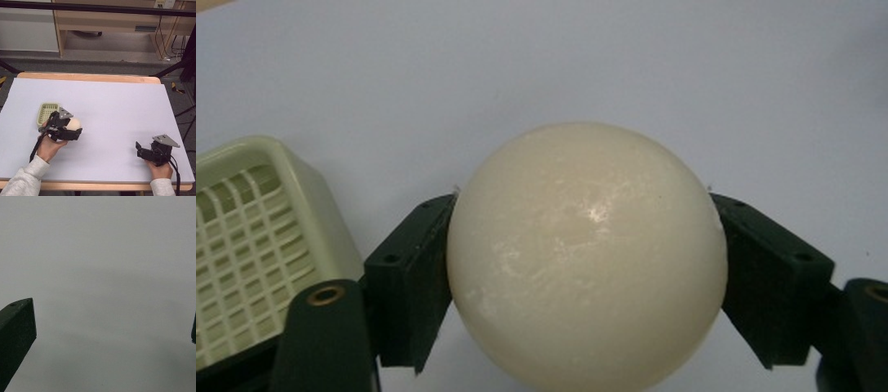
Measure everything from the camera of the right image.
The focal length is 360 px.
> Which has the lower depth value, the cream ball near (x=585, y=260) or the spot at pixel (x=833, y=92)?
the cream ball near (x=585, y=260)
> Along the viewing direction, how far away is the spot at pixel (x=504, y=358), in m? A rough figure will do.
0.07 meters
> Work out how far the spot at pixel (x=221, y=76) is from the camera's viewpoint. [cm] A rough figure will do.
23 centimeters
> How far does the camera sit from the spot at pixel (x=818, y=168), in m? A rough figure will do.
0.20 meters
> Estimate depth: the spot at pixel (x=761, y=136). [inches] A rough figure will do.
8 inches
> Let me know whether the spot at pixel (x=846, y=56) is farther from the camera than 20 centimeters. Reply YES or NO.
YES
